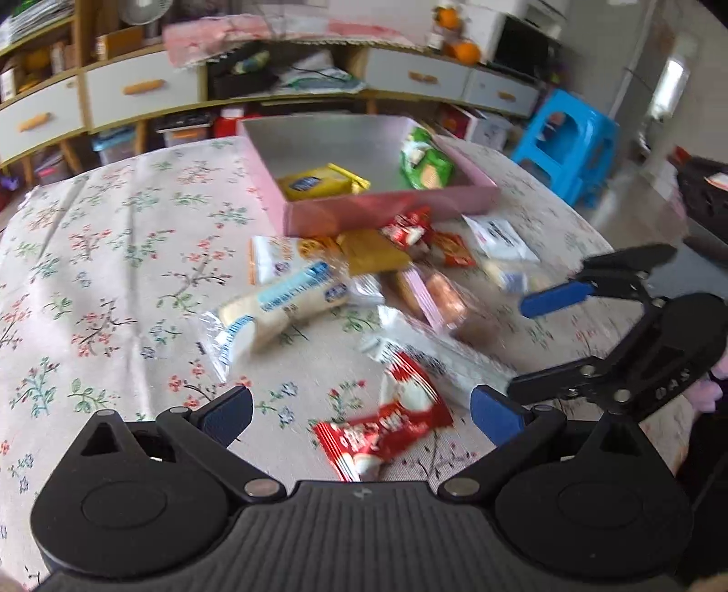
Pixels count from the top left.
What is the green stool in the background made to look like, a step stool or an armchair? The stool is blue, not green, and it looks like a step stool.
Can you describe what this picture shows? A black gripper reaches over a table with a floral cloth, where packaged snacks lie in front of an open box, while another gripper comes in from the right and drawers and a stool stand behind.
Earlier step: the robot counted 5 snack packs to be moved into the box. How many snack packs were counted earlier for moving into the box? 5 snack packs
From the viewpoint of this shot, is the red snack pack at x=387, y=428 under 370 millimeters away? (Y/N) Y.
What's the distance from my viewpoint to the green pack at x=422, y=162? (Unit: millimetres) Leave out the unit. 355
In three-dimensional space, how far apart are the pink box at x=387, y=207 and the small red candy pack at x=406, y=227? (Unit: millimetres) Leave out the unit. 36
